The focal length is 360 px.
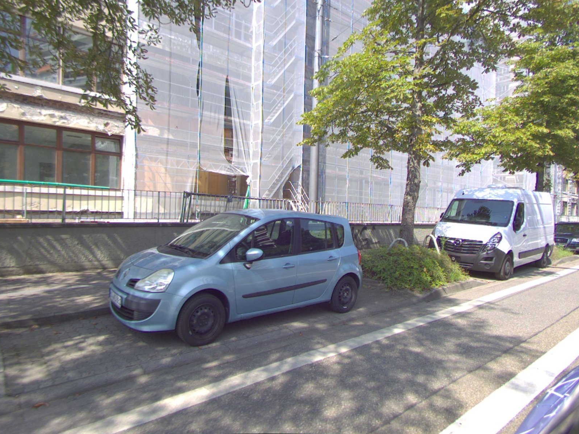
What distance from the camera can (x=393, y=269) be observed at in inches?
316

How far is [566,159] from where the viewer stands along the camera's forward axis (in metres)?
16.5

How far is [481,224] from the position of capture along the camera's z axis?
10011 millimetres

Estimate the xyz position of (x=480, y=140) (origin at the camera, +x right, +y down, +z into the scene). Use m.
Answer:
(8.16, -3.17, 15.82)

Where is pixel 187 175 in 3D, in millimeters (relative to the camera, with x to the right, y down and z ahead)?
(-5332, -2078, 18549)

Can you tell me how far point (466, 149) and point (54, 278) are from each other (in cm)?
1552

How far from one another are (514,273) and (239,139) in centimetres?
1334

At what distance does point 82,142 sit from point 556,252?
837 inches

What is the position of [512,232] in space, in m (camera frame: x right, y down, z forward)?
(5.78, 0.38, 9.69)

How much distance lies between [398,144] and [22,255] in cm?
1013

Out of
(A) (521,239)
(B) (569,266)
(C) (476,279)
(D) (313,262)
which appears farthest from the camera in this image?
(B) (569,266)

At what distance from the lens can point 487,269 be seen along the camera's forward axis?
947 centimetres

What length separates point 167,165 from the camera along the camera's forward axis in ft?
53.1

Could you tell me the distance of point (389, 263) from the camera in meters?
8.01

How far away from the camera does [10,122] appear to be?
44.8 feet

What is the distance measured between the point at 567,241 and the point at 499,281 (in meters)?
10.7

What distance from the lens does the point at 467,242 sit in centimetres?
875

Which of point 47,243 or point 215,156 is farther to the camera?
point 215,156

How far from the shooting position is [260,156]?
21.9 metres

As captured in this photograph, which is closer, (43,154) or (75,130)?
(75,130)

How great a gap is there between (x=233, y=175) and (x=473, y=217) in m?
13.4

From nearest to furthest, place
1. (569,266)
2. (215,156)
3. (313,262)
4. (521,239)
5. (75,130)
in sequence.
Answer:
(313,262), (521,239), (569,266), (75,130), (215,156)

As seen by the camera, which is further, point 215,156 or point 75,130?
point 215,156
